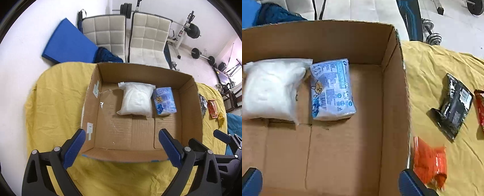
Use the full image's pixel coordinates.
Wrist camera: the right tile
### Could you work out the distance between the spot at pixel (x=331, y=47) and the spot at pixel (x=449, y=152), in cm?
29.8

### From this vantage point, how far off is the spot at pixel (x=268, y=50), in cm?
27.3

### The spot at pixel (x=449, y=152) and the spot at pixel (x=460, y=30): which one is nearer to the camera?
spot at pixel (x=449, y=152)

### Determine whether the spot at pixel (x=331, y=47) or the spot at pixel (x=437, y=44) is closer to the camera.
spot at pixel (x=331, y=47)

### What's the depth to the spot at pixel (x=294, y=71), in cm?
26.1

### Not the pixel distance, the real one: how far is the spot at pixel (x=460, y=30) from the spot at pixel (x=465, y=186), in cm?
180.7

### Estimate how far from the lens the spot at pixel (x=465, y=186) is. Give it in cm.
29.1

